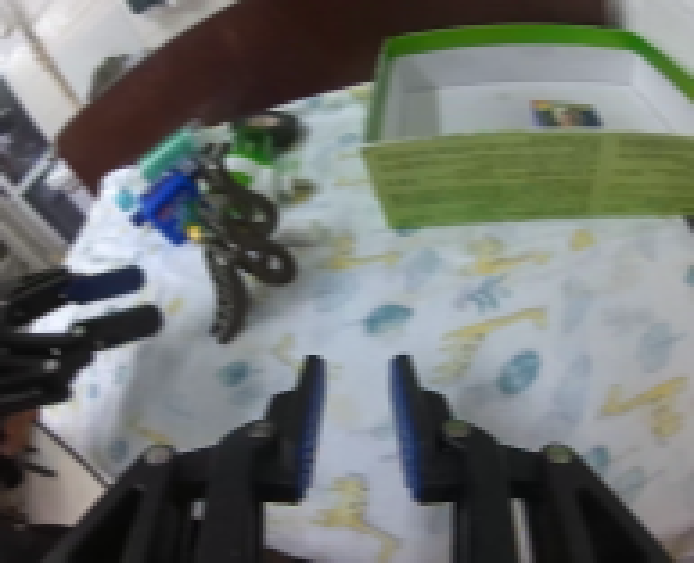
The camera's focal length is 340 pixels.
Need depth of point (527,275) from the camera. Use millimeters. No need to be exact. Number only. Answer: 167
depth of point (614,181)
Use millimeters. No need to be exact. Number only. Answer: 143
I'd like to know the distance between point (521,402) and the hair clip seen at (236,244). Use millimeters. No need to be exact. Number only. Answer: 170
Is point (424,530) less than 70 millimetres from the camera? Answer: No.
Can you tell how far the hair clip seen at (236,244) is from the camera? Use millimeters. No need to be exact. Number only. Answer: 186
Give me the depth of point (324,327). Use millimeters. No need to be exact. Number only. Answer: 193
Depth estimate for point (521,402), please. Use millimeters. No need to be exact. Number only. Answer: 133
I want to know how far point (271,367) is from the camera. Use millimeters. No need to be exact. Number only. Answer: 189
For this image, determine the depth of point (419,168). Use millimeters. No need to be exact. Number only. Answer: 172
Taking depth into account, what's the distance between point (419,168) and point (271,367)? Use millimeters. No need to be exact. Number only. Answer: 139
